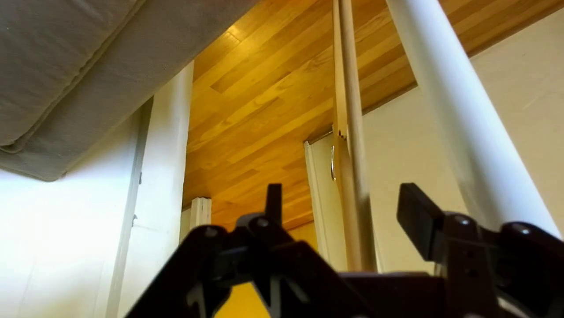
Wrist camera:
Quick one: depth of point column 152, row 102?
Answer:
0.614 metres.
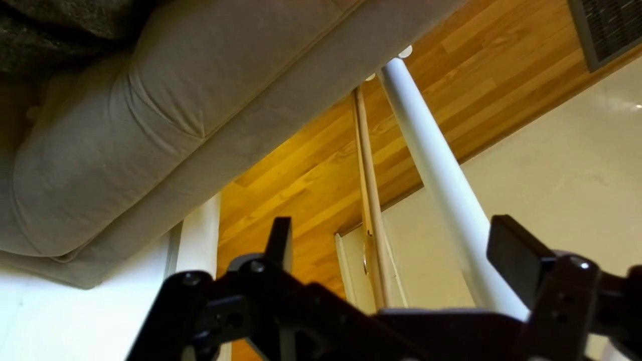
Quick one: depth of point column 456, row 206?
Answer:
0.323 metres.
